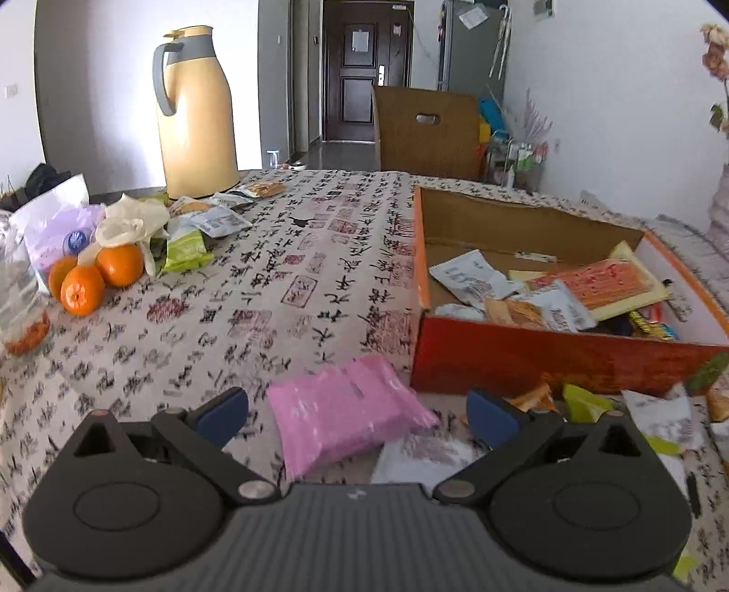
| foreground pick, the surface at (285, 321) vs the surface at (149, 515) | surface at (149, 515) |
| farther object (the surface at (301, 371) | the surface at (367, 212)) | surface at (367, 212) |
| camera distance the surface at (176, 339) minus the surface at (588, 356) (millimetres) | 70 |
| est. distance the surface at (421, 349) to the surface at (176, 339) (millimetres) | 200 |
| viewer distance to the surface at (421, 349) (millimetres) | 200 |
